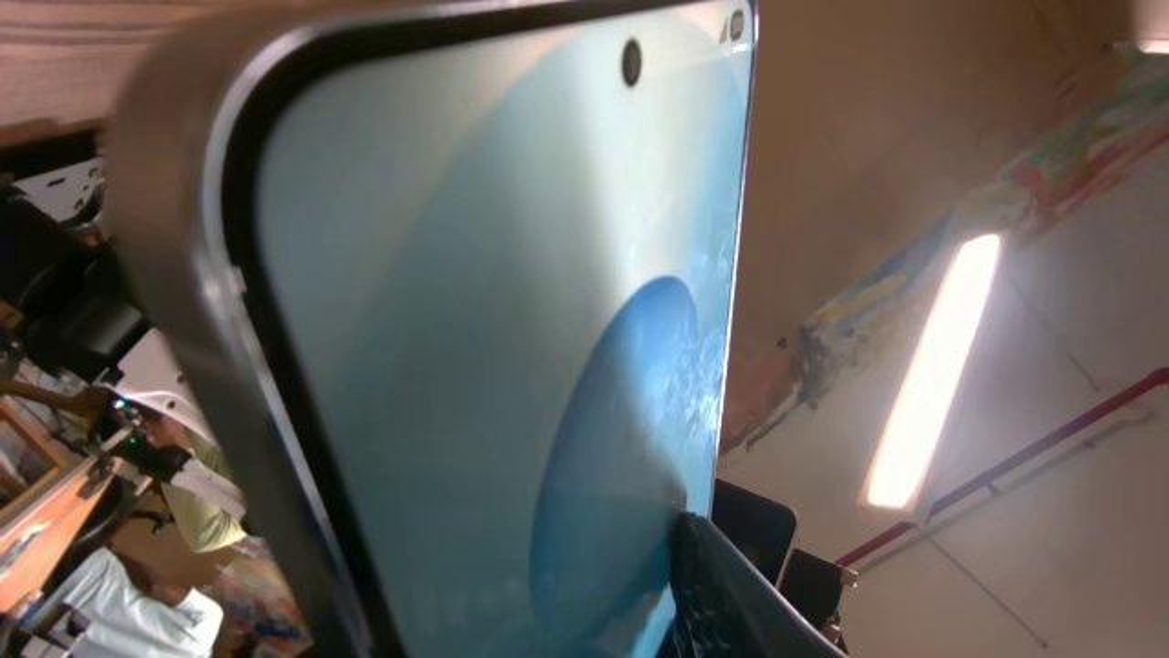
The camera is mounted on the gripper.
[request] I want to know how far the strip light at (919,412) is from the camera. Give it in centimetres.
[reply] The strip light at (919,412) sits about 187.1 centimetres away.
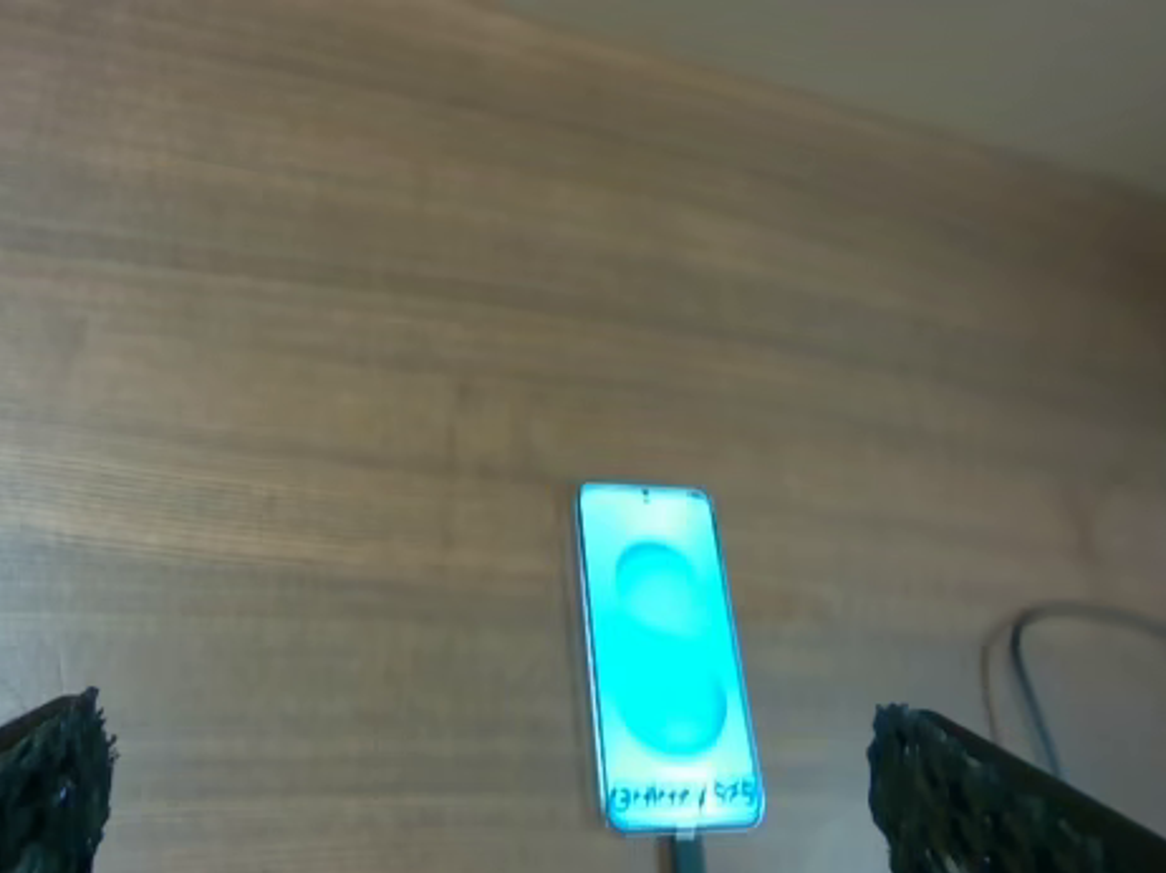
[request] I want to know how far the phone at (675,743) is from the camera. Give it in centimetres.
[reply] The phone at (675,743) sits about 33.5 centimetres away.
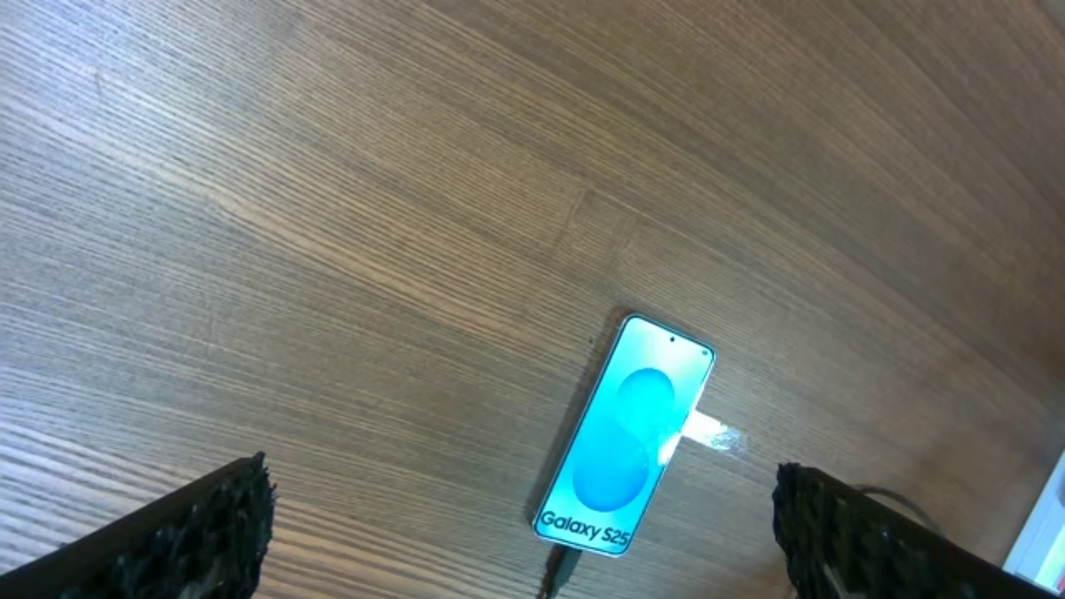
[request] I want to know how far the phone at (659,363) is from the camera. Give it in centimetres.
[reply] The phone at (659,363) sits about 32.9 centimetres away.
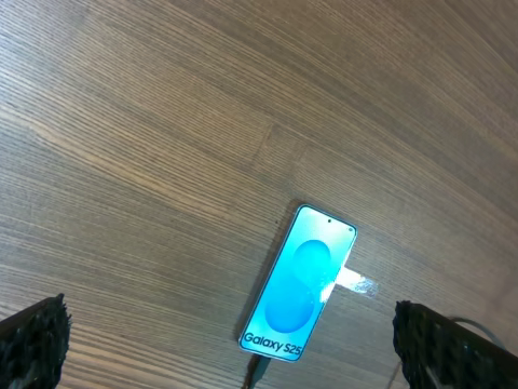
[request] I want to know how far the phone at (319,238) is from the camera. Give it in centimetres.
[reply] The phone at (319,238) sits about 32.9 centimetres away.
